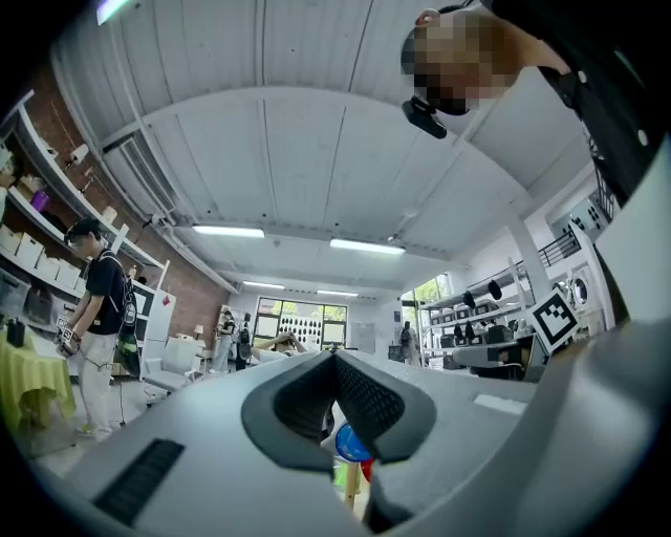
### So how far away from us is the surface at (239, 155) in this picture in meters? Digits only.
1.45

### Quick one: the surface at (360, 193) or the surface at (351, 149), which is farther out from the camera?
surface at (360, 193)

### From the camera, how far is the surface at (355, 123) in meters? Digits only.
1.18

